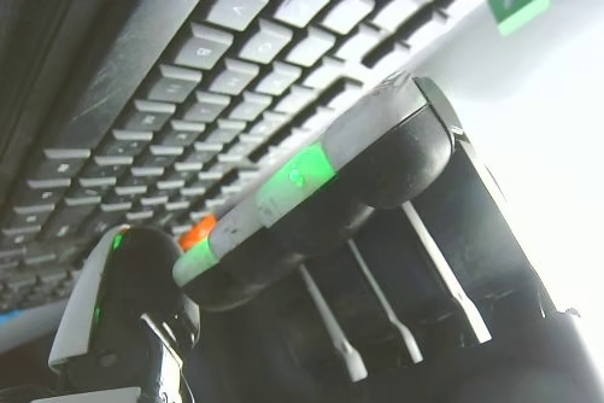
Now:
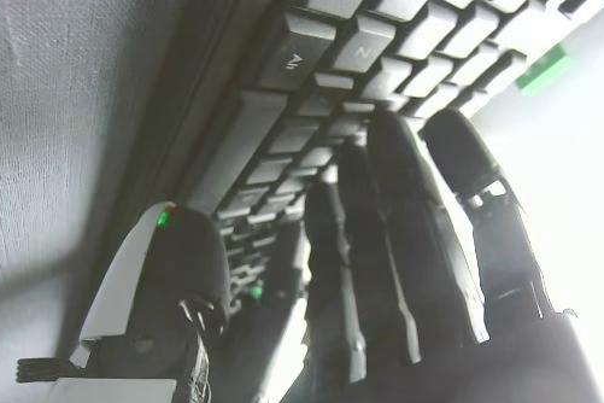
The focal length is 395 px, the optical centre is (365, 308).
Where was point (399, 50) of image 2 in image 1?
out of view
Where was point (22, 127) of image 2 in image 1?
out of view
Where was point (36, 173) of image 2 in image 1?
out of view
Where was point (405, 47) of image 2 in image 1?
out of view
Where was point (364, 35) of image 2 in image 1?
out of view
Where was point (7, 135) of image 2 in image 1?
out of view
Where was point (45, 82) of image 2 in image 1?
out of view
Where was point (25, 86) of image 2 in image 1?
out of view
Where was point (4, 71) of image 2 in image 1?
out of view
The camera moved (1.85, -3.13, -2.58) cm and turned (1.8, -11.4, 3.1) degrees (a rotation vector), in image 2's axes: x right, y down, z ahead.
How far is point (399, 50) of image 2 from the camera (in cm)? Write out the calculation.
Same point in image 1: out of view, so can't triangulate
Depth by eye ≈ 12.0 cm
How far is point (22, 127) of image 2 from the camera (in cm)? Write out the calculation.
Same point in image 1: out of view, so can't triangulate
Depth by eye ≈ 9.5 cm
